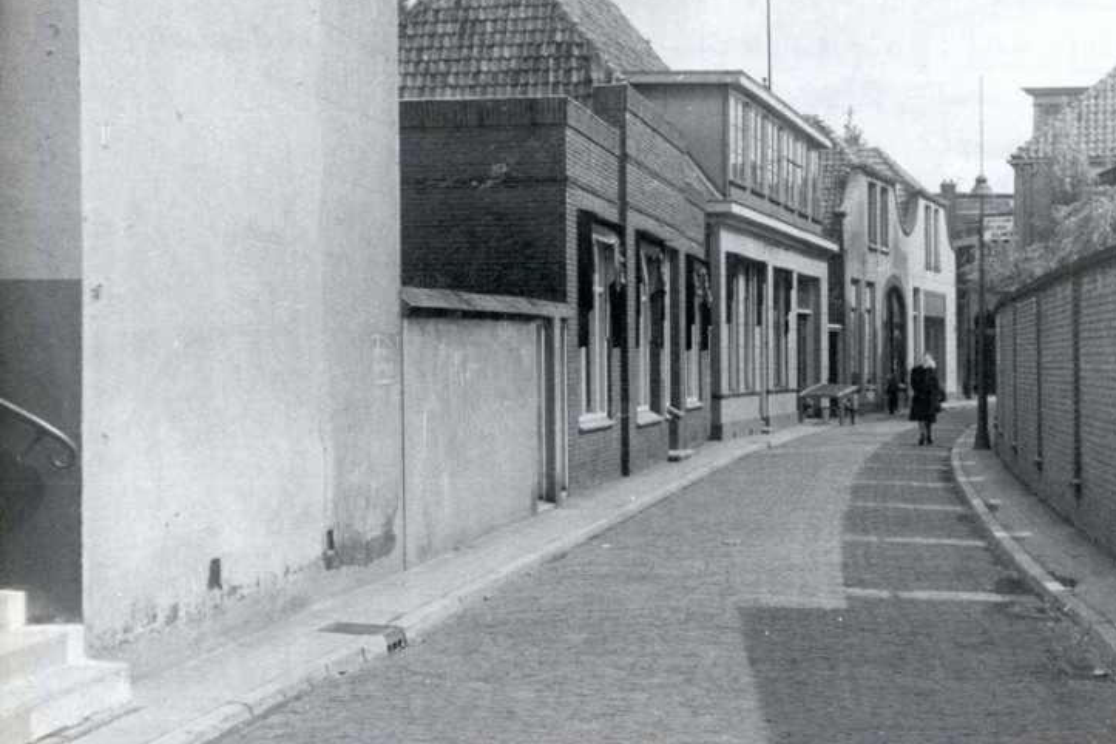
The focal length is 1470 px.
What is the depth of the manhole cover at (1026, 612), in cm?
1046.9
